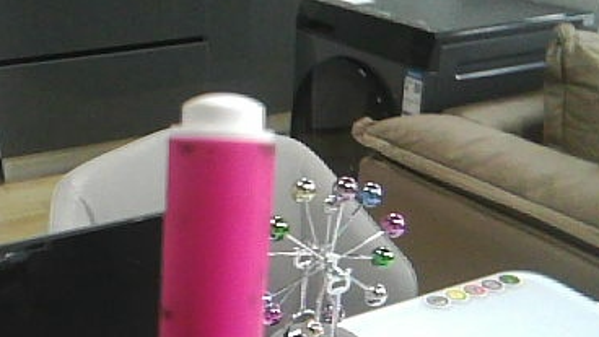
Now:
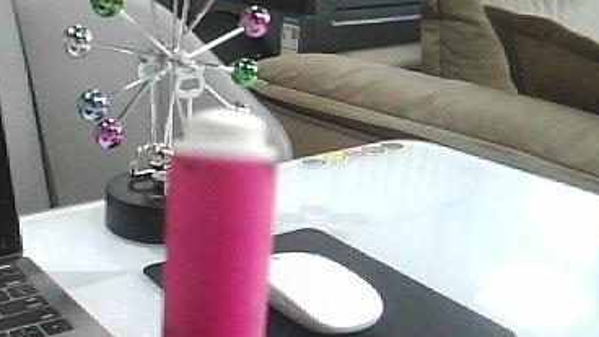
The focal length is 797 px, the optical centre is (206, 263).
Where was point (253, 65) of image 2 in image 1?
[389, 253]
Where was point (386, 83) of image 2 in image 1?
[507, 158]
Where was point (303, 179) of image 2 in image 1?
[427, 324]
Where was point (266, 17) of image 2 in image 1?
[401, 222]
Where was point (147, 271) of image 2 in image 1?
out of view
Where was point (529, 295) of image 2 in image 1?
out of view
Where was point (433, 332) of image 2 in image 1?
out of view
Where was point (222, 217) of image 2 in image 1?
moved
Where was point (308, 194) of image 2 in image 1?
out of view
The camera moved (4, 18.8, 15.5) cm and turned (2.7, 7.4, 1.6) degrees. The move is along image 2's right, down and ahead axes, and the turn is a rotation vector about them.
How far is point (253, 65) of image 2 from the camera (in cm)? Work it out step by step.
Same point in image 1: (389, 253)
Lens distortion: small
Without the rotation = (389, 253) rotated by (-2.7, -7.4, -1.6) degrees = (283, 287)
Disparity in y = 287 − 65 = 222 px
Pixels from centre = 287 − 263 = 24 px
Depth = (focal length × move down − pixels from centre × move ahead) / disparity = (797 × 18.8 − 24 × 15.5) / 222 = (14983.6 − 372) / 222 = 14611.6 / 222 = 65.8 cm
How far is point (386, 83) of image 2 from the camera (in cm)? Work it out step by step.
Same point in image 1: (507, 158)
Lens distortion: small
Without the rotation = (507, 158) rotated by (-2.7, -7.4, -1.6) degrees = (391, 193)
Disparity in y = 193 − 83 = 110 px
Pixels from centre = 193 − 263 = -70 px
Depth = (focal length × move down − pixels from centre × move ahead) / disparity = (797 × 18.8 − (-70) × 15.5) / 110 = (14983.6 − (-1085)) / 110 = 16068.6 / 110 = 146.1 cm
